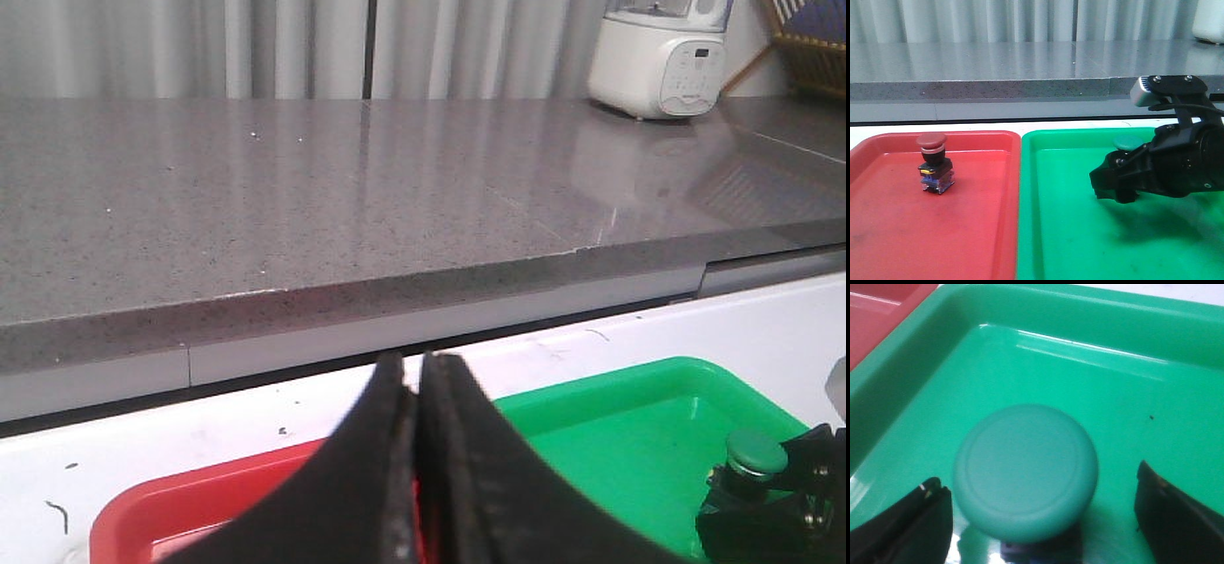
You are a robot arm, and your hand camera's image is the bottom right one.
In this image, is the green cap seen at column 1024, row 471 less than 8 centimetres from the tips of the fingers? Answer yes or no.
Yes
